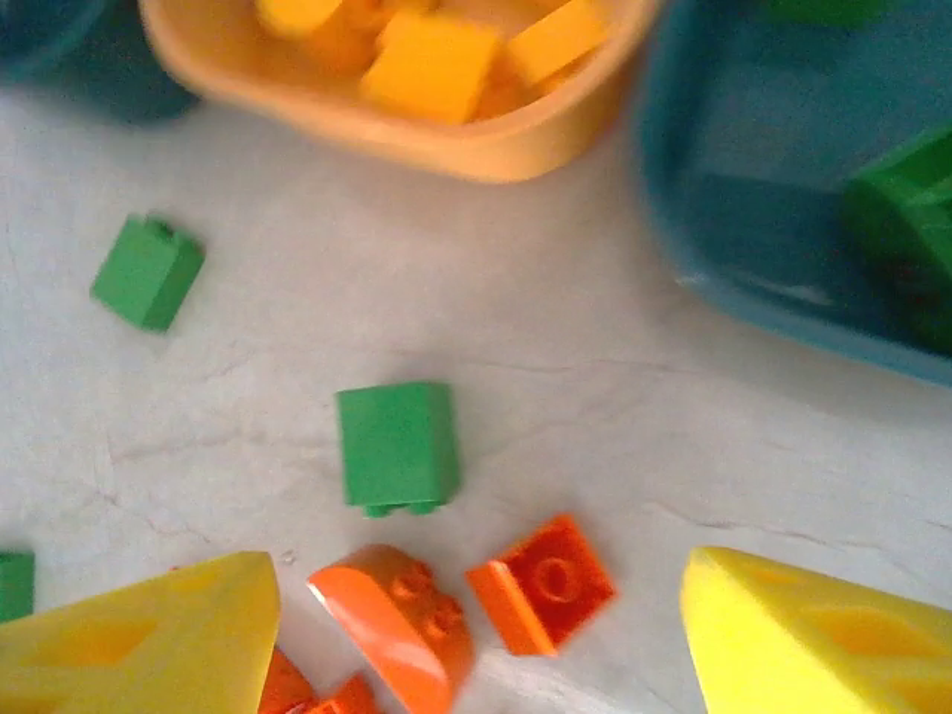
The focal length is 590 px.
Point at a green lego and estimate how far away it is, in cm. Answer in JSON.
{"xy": [402, 461], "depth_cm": 18.7}
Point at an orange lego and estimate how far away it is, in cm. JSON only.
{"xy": [540, 588], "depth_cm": 18.1}
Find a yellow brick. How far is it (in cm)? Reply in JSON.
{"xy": [570, 30], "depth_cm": 19.6}
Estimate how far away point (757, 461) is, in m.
0.19
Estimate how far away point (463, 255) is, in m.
0.22
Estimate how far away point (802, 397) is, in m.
0.19
